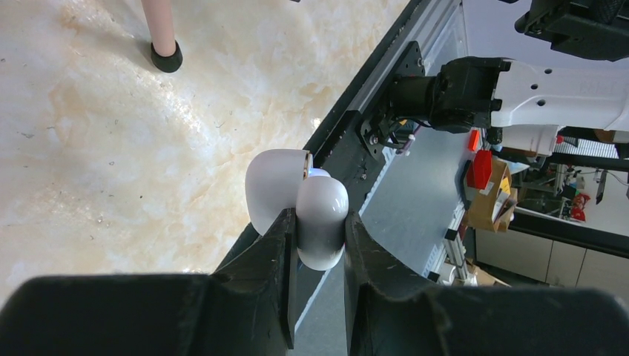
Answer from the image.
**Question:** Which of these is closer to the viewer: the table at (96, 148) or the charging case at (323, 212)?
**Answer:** the charging case

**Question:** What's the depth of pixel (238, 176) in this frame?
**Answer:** approx. 30.3 centimetres

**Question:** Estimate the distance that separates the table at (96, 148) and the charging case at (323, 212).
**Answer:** approx. 17.4 centimetres

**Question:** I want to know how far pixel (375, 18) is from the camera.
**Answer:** approx. 42.4 centimetres

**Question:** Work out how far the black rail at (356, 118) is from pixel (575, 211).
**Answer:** approx. 640.7 centimetres

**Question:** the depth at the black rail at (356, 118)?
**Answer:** approx. 42.5 centimetres

